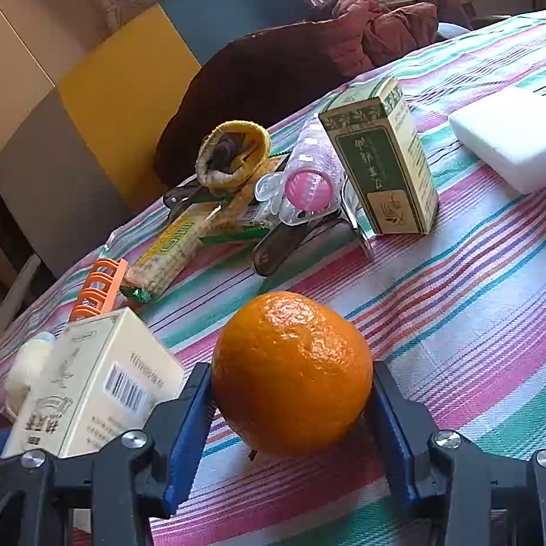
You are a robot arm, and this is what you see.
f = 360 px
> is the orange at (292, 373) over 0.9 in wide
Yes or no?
yes
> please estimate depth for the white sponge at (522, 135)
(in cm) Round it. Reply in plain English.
The camera sees the white sponge at (522, 135) at a depth of 14 cm.
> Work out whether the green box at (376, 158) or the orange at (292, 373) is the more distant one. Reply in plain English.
Of the green box at (376, 158) and the orange at (292, 373), the camera is farther from the green box.
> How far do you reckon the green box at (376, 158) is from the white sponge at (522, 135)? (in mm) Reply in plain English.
The green box at (376, 158) and the white sponge at (522, 135) sit about 78 mm from each other.
